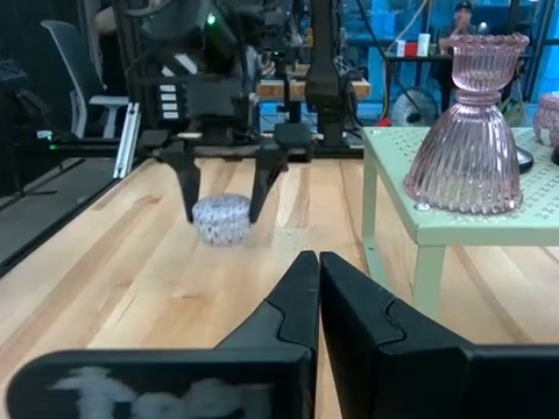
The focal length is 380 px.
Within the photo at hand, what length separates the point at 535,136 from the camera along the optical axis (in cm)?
34.4

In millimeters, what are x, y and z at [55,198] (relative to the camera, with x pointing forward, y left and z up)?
(2712, 1587, 78)

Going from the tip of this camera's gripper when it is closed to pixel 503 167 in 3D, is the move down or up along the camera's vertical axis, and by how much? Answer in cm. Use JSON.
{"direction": "up", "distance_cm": 4.2}

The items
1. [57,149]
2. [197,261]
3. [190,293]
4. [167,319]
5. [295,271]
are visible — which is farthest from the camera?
[57,149]

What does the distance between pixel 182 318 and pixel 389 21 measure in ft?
13.993

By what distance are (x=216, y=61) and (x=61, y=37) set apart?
6.872 feet

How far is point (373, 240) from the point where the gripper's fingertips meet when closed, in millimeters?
346

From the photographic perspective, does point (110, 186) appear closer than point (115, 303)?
No

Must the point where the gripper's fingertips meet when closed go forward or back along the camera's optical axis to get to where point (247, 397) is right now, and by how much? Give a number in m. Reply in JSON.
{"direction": "back", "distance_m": 0.075}

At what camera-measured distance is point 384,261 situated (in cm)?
40.9

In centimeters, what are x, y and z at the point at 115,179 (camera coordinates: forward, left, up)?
(64.7, 27.6, 5.0)

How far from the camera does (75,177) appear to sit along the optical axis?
3070 mm

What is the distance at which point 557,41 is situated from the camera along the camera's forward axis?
4.416 meters

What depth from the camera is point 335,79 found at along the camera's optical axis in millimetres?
649

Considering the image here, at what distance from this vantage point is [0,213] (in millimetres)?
2485

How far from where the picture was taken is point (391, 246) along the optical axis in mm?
436

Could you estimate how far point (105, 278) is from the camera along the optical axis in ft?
1.287

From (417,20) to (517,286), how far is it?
4104 mm

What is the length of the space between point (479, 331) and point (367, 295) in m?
0.290

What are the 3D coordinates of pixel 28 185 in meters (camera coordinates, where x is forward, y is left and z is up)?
(2.911, 1.907, 0.181)

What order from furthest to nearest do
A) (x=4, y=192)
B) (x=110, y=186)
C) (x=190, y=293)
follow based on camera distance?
1. (x=4, y=192)
2. (x=110, y=186)
3. (x=190, y=293)

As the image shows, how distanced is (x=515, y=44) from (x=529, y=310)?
24.8 centimetres

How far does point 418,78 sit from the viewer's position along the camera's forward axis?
386.4 cm

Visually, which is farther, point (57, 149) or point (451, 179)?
point (57, 149)

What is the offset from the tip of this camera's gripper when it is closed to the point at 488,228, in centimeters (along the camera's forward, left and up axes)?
(8.5, -9.5, 0.8)

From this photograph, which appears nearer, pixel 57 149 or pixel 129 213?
pixel 129 213

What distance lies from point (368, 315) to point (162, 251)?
15.74 inches
